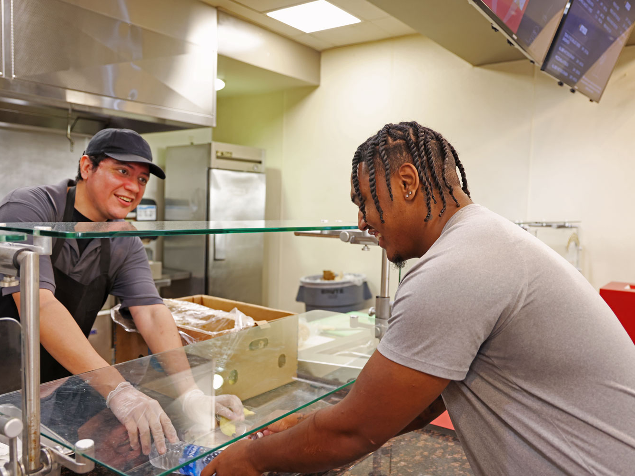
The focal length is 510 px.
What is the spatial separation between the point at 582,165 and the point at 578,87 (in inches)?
38.4

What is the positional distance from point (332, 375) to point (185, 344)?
2.45 ft

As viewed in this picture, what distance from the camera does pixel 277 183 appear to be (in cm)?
494

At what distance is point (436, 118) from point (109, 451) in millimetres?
3674

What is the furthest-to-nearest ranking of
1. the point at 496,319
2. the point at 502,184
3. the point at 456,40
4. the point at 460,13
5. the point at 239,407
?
the point at 502,184
the point at 456,40
the point at 460,13
the point at 239,407
the point at 496,319

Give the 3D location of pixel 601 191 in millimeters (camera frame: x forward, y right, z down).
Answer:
(3337, 1850, -303)

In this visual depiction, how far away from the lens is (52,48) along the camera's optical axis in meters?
2.72

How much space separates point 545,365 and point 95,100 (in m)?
2.89

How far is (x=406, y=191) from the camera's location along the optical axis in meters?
0.92

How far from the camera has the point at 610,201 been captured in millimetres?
3311

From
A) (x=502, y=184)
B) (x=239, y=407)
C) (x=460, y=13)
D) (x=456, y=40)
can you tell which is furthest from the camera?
(x=502, y=184)

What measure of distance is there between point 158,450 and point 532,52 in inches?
80.1

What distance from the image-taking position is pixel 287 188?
16.0 feet

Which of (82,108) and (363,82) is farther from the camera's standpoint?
(363,82)

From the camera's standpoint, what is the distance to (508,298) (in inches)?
30.1

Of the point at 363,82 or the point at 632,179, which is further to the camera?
the point at 363,82

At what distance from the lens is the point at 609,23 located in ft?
7.78

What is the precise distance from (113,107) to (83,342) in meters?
2.20

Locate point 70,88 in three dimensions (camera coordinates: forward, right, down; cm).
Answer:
(280, -139, -84)

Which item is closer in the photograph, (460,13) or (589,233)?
(460,13)

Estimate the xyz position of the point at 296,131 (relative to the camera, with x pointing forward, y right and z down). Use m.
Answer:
(4.77, -0.20, -1.01)

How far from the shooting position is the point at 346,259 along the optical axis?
4468mm

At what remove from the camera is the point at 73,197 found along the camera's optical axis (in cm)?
166
